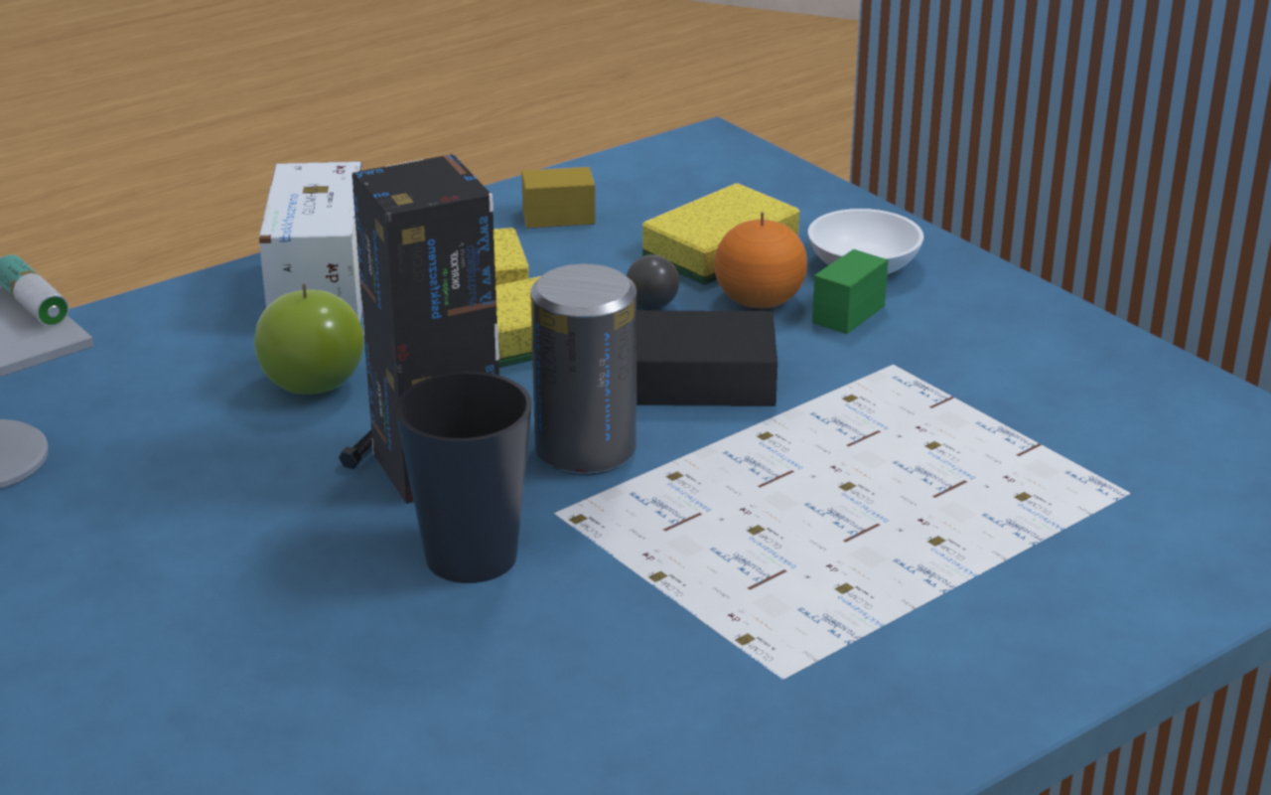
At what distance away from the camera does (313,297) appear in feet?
4.424

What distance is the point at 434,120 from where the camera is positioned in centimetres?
385.7

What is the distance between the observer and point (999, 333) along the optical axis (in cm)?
144.7

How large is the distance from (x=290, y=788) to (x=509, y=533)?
8.53 inches

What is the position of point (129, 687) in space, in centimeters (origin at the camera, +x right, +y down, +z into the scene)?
(-27.8, 15.9, 110.1)

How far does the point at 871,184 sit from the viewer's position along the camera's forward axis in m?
1.925

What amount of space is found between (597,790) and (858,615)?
0.688 ft

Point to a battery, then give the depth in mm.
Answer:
[32,291], 1241 mm

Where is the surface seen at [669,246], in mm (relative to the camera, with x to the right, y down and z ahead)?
(26, -114, 1523)

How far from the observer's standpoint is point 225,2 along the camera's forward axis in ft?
14.533

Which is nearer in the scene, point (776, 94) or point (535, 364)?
point (535, 364)

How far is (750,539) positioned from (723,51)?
3.063 meters

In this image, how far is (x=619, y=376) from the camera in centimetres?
125.3

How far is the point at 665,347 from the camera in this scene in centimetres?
135.8

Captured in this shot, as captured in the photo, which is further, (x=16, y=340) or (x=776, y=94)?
(x=776, y=94)

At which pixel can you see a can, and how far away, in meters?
(584, 368), 1.240 meters

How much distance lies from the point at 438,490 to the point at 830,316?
0.410 m

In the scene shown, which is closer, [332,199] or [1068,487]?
[1068,487]

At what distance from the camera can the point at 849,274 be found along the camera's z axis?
4.727 feet
